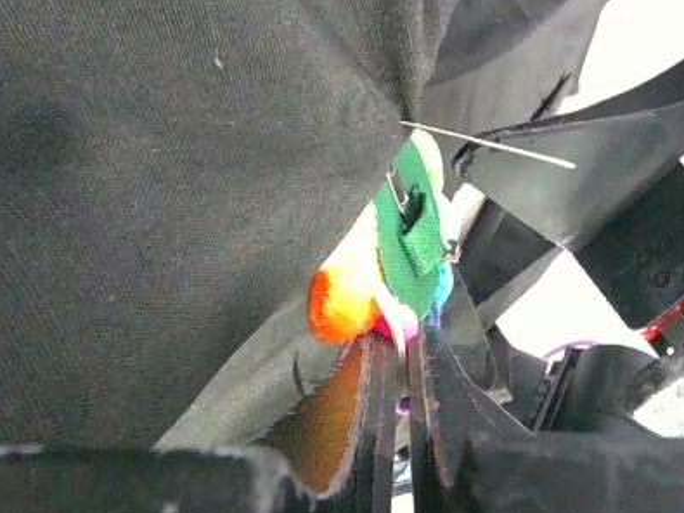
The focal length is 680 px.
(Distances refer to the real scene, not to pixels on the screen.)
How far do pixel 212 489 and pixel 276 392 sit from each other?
164 mm

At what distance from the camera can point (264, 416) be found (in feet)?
0.634

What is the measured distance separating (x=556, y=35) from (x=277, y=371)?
27.8cm

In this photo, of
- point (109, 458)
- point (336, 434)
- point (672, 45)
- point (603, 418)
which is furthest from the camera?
point (672, 45)

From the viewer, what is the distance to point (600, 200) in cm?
21.2

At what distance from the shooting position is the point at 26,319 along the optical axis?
10.5 centimetres

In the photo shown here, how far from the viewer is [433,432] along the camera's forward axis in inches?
3.34

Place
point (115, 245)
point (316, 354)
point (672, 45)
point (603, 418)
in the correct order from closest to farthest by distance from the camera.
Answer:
point (115, 245), point (316, 354), point (603, 418), point (672, 45)

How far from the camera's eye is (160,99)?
0.106 m

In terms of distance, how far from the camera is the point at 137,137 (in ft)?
0.347

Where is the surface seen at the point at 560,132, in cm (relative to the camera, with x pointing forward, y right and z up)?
(18.3, 6.1, 3.4)

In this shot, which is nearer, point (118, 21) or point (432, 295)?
point (118, 21)

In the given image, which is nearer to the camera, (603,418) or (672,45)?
(603,418)

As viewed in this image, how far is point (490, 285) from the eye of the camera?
1.239 feet

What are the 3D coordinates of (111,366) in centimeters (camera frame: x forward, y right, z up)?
(12.1, -3.9, -1.9)

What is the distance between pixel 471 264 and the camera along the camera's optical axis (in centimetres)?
36.9

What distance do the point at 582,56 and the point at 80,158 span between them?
1.509 ft

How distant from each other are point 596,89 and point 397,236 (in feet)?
1.696

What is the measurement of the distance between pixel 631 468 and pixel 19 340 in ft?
0.314

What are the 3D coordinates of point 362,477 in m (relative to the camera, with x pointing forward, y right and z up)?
(0.072, 0.002, -0.023)

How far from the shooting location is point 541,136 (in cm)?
18.2

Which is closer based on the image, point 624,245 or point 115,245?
point 115,245

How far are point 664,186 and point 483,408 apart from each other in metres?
0.161
